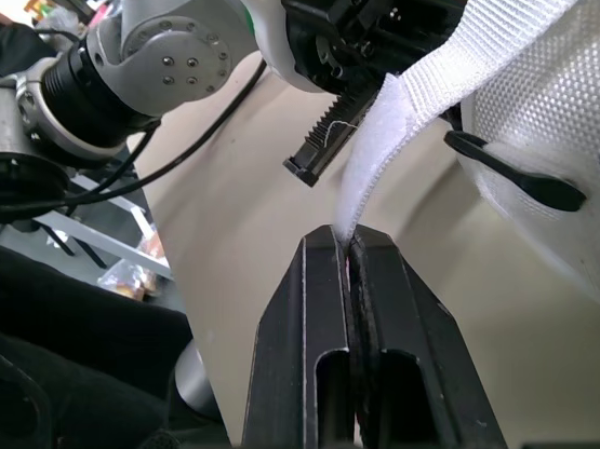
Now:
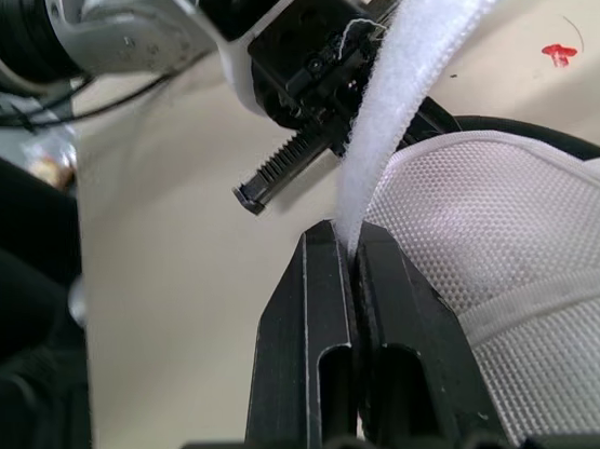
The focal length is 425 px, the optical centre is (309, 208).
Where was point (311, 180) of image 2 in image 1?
hidden
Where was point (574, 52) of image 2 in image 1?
out of view
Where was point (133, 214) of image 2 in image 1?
[225, 242]
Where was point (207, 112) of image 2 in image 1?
[273, 126]
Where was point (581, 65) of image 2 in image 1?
out of view
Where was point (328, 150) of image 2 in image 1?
hidden
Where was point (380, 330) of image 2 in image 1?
on the gripper
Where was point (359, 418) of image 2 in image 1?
on the gripper
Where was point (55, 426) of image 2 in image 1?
out of view
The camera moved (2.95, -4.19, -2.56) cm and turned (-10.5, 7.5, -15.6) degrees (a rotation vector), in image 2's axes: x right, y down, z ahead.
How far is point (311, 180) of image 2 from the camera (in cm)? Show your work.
Match in image 1: hidden, so can't triangulate
Depth ≈ 19.8 cm
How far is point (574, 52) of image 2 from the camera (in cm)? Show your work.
Match in image 1: out of view, so can't triangulate
Depth ≈ 17.4 cm
